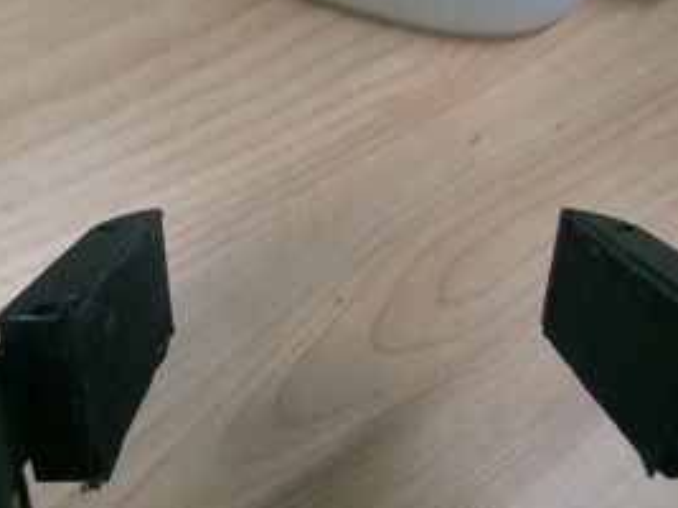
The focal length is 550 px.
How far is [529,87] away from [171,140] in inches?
4.50

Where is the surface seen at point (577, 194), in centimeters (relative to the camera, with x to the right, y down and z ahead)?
(7.0, -1.8, 16.5)

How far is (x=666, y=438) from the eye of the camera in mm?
76

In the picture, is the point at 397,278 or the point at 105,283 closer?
the point at 105,283

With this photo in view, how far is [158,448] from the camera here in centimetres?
12.4

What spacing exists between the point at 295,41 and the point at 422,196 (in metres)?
0.067

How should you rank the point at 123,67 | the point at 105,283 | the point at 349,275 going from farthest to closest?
the point at 123,67 → the point at 349,275 → the point at 105,283

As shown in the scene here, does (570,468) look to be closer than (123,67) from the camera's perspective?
Yes

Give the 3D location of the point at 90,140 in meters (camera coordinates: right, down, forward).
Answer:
(-0.071, -0.032, 0.156)

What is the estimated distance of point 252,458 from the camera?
0.125 m

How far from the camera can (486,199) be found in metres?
0.161

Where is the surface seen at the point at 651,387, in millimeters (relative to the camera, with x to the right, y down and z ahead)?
(44, 19, 79)

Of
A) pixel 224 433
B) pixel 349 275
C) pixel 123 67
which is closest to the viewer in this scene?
pixel 224 433

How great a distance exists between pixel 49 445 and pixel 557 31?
0.195 m

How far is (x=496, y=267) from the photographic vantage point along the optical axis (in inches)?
5.97

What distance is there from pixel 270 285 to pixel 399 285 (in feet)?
0.112

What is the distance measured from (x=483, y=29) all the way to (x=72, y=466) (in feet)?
0.561

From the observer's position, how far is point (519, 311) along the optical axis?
0.482 ft

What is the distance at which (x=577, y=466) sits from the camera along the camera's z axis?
0.430 ft

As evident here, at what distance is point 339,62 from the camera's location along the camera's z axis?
0.581 ft

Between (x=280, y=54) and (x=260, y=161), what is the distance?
0.133ft

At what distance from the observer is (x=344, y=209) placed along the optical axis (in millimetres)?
155

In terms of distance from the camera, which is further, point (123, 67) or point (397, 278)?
point (123, 67)
